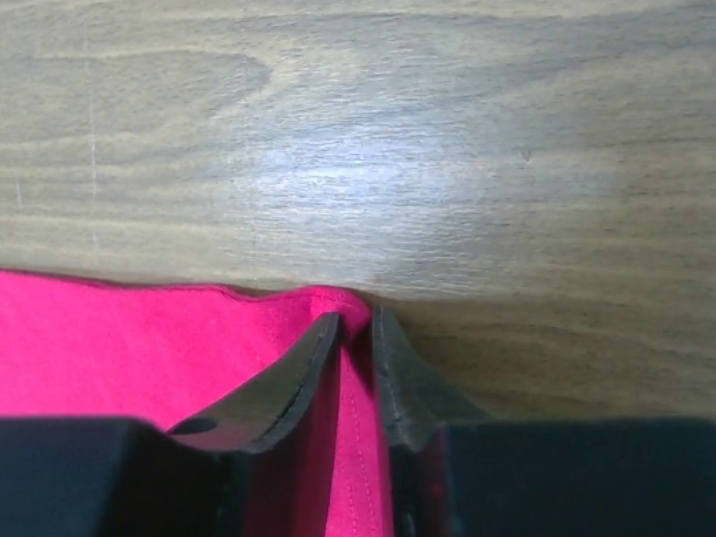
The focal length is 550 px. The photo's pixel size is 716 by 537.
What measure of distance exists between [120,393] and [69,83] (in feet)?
0.379

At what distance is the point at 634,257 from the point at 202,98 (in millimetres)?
128

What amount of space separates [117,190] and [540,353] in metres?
0.150

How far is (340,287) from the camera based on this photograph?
0.511ft

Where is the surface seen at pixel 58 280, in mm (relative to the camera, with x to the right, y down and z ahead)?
(-118, 5, 216)

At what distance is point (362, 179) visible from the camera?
0.145m

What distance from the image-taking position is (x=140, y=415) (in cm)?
20.8

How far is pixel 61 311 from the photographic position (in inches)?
8.61

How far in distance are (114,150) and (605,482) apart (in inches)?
7.55

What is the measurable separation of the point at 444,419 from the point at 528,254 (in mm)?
64

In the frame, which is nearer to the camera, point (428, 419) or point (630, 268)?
point (428, 419)

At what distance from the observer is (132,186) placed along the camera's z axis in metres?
0.187

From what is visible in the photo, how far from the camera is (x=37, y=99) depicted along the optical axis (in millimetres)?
201

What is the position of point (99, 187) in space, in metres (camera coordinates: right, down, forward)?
(-0.092, -0.029, 0.195)

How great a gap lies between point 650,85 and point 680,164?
18mm

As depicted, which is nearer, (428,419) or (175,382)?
(428,419)

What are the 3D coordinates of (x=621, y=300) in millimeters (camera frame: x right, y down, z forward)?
(60, 7, 121)

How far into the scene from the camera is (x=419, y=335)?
147 millimetres

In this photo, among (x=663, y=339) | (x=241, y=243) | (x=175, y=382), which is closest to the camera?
(x=663, y=339)

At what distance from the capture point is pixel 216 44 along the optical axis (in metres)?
0.159

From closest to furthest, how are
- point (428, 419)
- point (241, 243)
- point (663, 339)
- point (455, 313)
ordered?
point (428, 419), point (663, 339), point (455, 313), point (241, 243)

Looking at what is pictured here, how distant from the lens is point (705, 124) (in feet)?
0.350

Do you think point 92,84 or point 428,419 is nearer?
point 428,419
